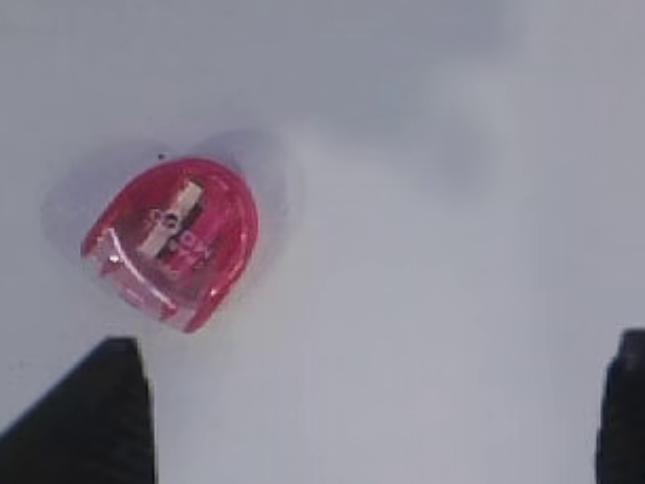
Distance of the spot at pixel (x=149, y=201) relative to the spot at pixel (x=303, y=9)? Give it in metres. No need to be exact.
0.06 m
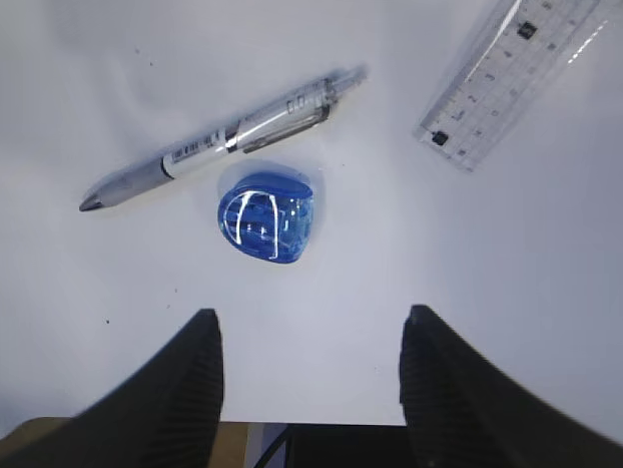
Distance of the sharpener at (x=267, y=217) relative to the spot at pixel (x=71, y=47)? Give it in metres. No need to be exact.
0.12 m
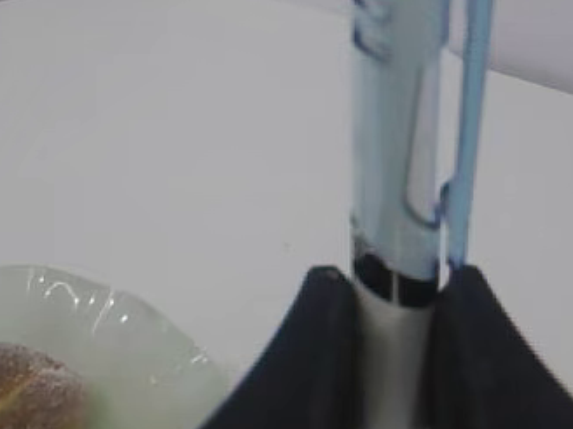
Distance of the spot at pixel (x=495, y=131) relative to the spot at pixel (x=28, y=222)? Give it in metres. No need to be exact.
0.40 m
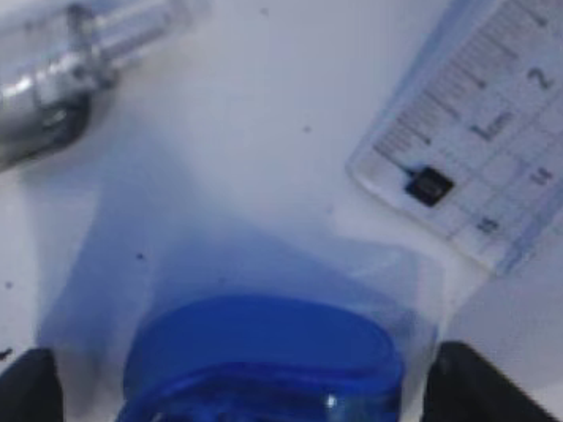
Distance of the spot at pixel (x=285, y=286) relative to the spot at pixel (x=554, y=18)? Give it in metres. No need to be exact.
0.05 m
